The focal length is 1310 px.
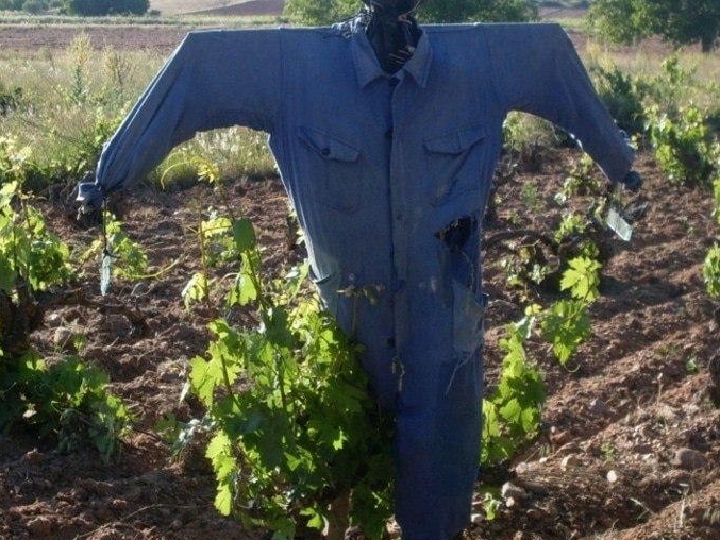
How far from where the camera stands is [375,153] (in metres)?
3.32

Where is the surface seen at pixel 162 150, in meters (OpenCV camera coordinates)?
(-0.49, -0.30, 3.24)

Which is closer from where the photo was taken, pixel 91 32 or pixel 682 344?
pixel 682 344

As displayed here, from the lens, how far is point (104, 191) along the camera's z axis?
3.21 metres

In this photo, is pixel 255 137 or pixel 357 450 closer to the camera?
pixel 357 450

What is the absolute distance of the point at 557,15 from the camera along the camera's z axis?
197 ft

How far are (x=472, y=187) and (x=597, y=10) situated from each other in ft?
116

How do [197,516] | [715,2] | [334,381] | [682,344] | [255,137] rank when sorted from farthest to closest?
[715,2]
[255,137]
[682,344]
[197,516]
[334,381]

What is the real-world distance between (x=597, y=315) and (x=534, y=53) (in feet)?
12.8

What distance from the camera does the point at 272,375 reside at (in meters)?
3.26

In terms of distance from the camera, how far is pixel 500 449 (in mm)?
3888

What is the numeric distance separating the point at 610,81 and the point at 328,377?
45.5 feet

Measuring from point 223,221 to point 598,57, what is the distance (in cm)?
1870

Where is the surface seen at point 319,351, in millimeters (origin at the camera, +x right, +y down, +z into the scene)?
(-104, 210, 3392)

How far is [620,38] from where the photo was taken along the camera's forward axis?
1459 inches

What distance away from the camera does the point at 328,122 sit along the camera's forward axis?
10.9ft

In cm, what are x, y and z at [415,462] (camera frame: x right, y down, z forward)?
(15, 51, 346)

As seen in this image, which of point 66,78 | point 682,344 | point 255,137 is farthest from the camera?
point 66,78

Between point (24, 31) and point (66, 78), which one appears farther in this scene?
point (24, 31)

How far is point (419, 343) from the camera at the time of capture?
11.1 ft

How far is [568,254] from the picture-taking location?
762cm

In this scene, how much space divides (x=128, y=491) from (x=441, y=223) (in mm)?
1675

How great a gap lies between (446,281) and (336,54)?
65 cm
